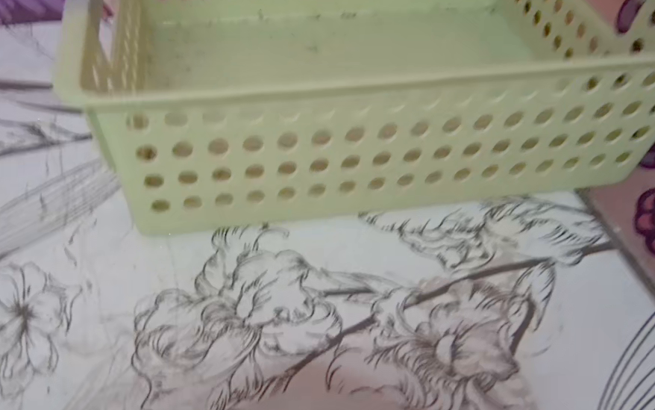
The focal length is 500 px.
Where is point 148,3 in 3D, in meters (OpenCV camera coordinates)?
(-0.126, -0.128, 0.360)

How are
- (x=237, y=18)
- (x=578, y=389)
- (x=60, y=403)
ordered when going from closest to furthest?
(x=60, y=403)
(x=578, y=389)
(x=237, y=18)

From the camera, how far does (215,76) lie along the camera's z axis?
1.113 feet

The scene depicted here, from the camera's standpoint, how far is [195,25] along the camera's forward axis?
377 mm

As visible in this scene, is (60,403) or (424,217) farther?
(424,217)

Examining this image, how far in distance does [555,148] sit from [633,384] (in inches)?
4.27

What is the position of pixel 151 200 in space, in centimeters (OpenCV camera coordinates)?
(-8.2, -0.1, 23.0)

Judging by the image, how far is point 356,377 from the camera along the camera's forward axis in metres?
0.209

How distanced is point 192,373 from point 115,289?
5.7 cm

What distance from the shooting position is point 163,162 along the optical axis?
0.704ft

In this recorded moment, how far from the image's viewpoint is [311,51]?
1.207ft

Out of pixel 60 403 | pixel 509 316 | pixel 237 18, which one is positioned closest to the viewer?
pixel 60 403

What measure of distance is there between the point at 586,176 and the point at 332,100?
156mm

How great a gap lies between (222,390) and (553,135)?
190 mm

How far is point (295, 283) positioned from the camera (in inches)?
9.40

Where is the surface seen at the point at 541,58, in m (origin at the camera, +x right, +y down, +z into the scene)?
(0.145, -0.091, 0.369)

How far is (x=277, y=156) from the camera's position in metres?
0.227

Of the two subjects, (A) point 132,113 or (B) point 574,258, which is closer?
(A) point 132,113

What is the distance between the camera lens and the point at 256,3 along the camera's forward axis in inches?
14.94

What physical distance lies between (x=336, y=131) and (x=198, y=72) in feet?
0.504

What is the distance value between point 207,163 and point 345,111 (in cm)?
6.3

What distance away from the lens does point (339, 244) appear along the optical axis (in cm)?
25.8

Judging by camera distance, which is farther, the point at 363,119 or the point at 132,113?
the point at 363,119
